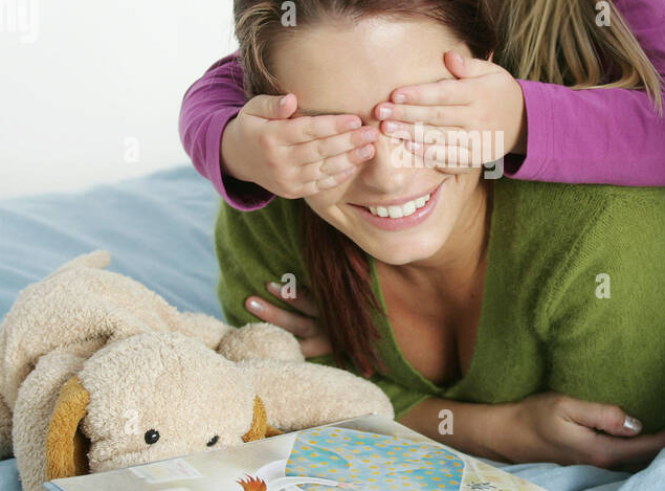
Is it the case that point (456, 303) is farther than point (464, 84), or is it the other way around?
point (456, 303)

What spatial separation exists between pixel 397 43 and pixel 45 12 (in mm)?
1562

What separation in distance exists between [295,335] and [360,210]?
0.25 metres

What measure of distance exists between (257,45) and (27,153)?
1505mm

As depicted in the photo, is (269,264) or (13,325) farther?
(269,264)

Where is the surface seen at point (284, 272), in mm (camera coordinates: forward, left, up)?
(1356, 55, -32)

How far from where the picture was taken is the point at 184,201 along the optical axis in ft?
6.88

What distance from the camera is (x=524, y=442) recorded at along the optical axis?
120cm

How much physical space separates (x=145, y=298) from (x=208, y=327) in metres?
0.08

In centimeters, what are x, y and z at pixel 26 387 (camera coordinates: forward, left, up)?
(107, 27, -13)

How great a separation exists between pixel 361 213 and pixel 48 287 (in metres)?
0.31

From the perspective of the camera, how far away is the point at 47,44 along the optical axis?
8.11 ft

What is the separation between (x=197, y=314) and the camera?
127cm

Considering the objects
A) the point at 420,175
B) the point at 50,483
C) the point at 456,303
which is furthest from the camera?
the point at 456,303

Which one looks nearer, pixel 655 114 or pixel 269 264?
pixel 655 114

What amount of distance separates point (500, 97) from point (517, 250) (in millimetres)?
173

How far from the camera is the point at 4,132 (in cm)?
250

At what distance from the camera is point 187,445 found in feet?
3.24

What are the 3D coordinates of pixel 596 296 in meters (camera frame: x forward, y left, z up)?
(1.11, -0.26, -0.05)

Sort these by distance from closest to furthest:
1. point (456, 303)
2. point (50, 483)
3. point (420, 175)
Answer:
point (50, 483) < point (420, 175) < point (456, 303)

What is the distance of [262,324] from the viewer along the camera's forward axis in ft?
4.13

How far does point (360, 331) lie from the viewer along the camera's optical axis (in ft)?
4.27

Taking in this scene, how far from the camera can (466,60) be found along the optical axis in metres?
1.10
